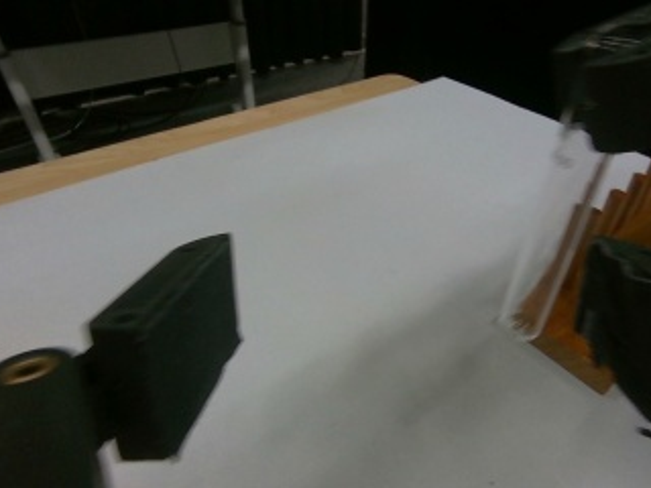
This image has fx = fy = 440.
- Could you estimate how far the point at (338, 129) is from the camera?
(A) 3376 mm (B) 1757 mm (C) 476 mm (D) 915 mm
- C
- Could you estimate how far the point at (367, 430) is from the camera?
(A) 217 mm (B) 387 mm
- A
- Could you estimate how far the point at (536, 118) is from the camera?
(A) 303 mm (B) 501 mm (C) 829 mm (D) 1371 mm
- B
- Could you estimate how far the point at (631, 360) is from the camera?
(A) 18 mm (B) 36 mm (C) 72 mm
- C
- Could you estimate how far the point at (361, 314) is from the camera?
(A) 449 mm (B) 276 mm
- B
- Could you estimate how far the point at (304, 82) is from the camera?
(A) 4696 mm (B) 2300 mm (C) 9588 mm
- B
